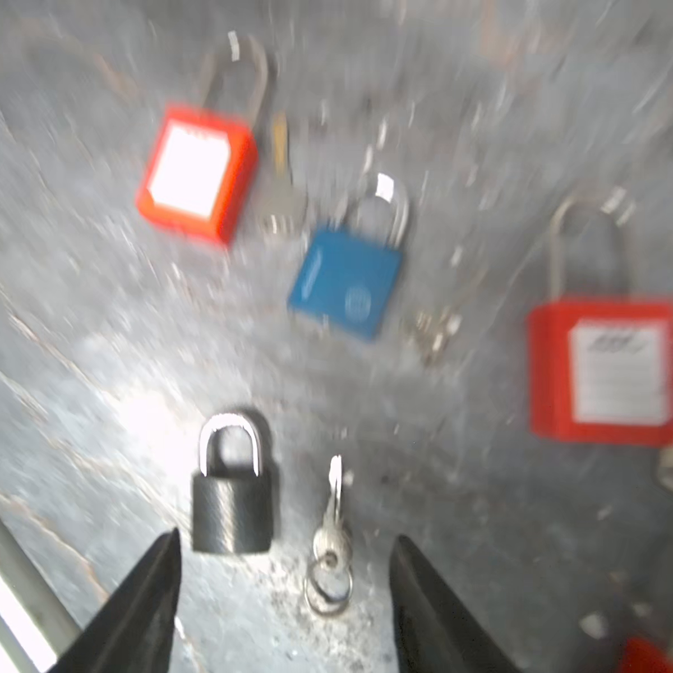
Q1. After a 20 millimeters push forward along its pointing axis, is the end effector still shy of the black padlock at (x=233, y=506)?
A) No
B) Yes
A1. B

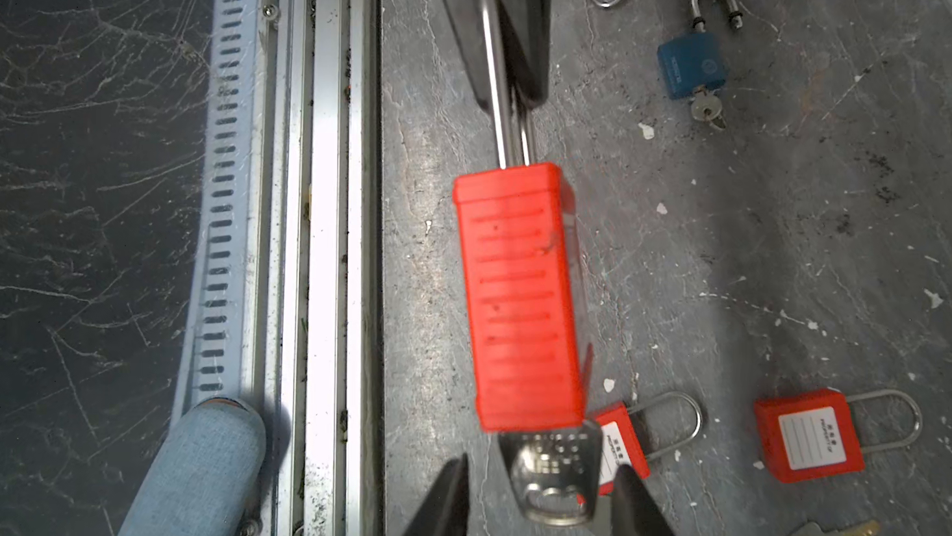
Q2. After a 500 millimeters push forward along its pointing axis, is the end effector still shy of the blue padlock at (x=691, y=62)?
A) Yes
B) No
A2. B

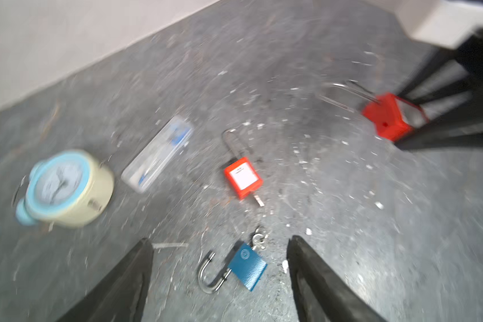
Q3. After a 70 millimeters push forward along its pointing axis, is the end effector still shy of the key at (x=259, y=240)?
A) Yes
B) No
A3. A

